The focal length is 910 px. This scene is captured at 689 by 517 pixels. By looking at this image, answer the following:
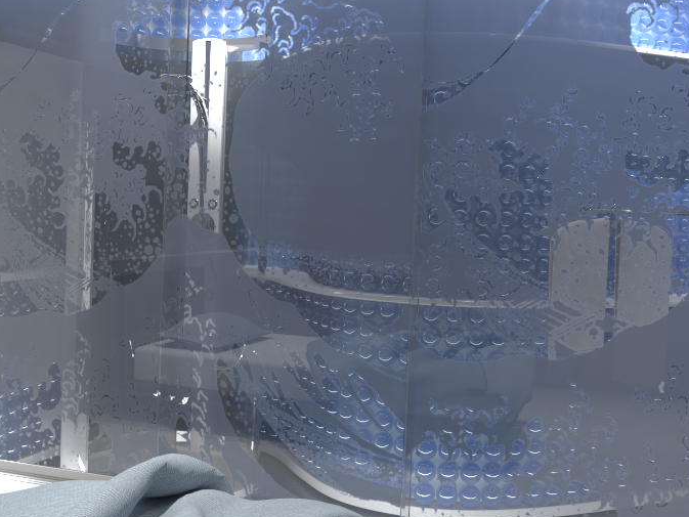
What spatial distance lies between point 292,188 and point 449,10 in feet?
2.99

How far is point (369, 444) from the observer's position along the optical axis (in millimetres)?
3559

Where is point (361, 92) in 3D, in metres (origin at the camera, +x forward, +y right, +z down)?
(3.50, 0.07, -0.64)

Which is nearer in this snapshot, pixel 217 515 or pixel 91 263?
pixel 217 515

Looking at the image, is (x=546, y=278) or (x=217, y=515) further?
(x=546, y=278)

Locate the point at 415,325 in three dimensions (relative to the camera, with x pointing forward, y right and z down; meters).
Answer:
(3.46, 0.27, 0.25)

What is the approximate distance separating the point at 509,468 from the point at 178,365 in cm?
140

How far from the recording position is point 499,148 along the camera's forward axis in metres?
3.33

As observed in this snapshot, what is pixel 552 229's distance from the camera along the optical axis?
10.8 ft

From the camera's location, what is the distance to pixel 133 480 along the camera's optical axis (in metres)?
2.27

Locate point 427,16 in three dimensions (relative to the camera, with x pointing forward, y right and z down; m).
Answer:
(3.38, 0.31, -0.90)

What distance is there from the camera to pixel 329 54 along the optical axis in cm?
353

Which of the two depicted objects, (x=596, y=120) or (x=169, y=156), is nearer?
(x=596, y=120)

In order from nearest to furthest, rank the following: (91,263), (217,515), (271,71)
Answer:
(217,515), (271,71), (91,263)

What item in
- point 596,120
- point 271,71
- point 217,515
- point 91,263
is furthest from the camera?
point 91,263

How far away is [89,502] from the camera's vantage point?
6.90 feet

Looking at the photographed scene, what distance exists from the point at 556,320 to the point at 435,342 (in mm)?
452

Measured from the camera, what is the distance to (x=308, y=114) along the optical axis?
356cm

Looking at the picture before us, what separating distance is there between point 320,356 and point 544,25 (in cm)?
151

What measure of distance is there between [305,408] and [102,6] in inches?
75.0

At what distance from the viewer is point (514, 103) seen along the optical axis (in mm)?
3304

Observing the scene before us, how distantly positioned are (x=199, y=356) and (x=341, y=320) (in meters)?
0.64

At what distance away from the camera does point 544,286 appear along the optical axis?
3.31 meters
